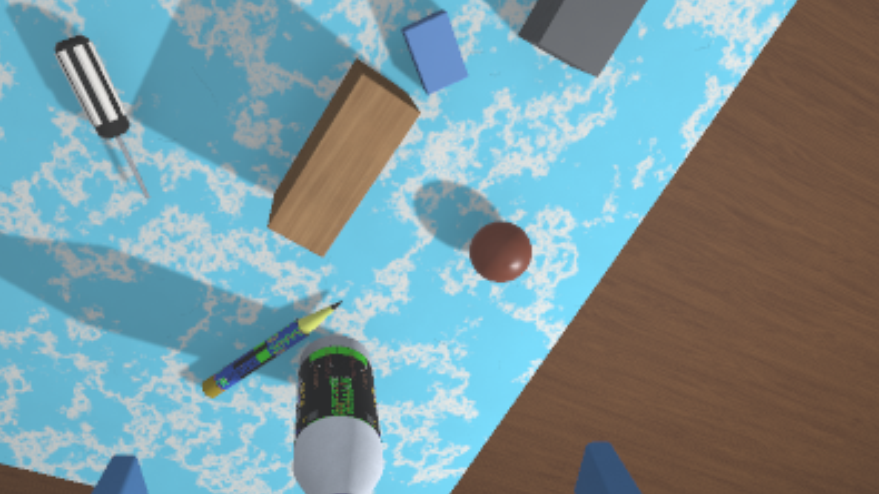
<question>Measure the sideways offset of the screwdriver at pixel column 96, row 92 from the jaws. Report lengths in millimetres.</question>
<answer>Estimate: 152 millimetres left.</answer>
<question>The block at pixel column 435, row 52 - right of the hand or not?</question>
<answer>yes</answer>
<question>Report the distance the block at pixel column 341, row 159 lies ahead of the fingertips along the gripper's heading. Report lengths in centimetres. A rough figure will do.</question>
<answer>22 centimetres along the approach axis.</answer>
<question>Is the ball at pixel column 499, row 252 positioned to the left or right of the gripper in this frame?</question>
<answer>It's right for the ball at pixel column 499, row 252.</answer>
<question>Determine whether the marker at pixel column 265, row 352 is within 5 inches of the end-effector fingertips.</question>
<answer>no</answer>
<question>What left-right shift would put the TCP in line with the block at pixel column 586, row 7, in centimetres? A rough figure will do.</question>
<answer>13 centimetres right to line up with the block at pixel column 586, row 7.</answer>
